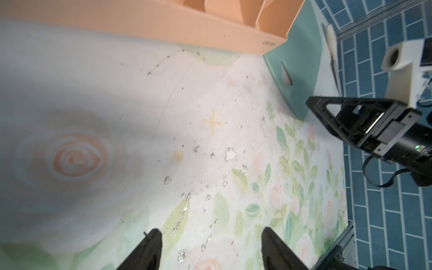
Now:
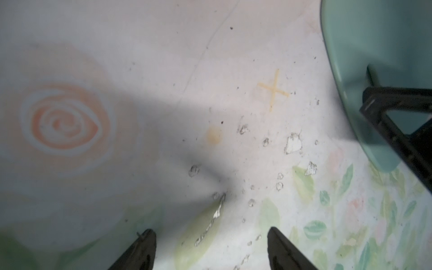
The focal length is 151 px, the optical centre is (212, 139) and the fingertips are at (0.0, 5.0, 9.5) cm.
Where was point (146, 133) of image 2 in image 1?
[133, 159]
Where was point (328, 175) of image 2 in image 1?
[255, 172]
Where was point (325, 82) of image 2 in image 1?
[244, 113]
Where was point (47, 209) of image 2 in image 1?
[64, 221]
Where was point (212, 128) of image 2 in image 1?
[176, 150]
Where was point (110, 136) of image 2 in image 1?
[109, 163]
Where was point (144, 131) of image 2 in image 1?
[132, 157]
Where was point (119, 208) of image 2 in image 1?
[117, 213]
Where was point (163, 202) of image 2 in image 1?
[148, 205]
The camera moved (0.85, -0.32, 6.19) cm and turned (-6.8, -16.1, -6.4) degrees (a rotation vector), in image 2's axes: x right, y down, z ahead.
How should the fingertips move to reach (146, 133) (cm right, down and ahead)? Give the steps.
Same point in image 1: (133, 159)
Lens distortion: small
With the camera's turn undone = (133, 159) rotated by (6.8, 16.1, 6.4) degrees = (181, 134)
Shift in x = 181 − 146 = 35 px
Pixels from centre = 181 − 212 = -31 px
Depth = (focal length × move right − pixels from centre × move ahead) / shift = (151 × 0.85 − (-31) × 6.19) / 35 = (128.35 − (-191.89)) / 35 = 320.24 / 35 = 9.1 cm
Right of the camera = (x − centre x) × depth / focal length = (146 − 212) × 9.1 / 151 = -4.0 cm
Down from the camera = (y − centre y) × depth / focal length = (133 − 139) × 9.1 / 151 = -0.4 cm
Offset = (right, down, depth) − fingertips = (-4.0, -0.4, 9.1) − (0.0, 5.0, 9.5) = (-4.0, -5.4, -0.4) cm
Between the fingers? no
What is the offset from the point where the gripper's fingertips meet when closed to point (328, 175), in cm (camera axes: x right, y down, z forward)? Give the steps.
Same point in image 1: (255, 172)
Lens distortion: small
With the camera's turn undone = (255, 172) rotated by (6.8, 16.1, 6.4) degrees = (301, 164)
Shift in x = 301 − 328 = -27 px
Pixels from centre = 301 − 212 = 89 px
Depth = (focal length × move right − pixels from centre × move ahead) / shift = (151 × 0.85 − 89 × 6.19) / (-27) = (128.35 − 550.91) / (-27) = -422.56 / (-27) = 15.7 cm
Right of the camera ≈ 12.0 cm
Down from the camera ≈ 3.5 cm
Offset = (right, down, depth) − fingertips = (12.0, 3.5, 15.7) − (0.0, 5.0, 9.5) = (12.0, -1.5, 6.2) cm
Between the fingers? no
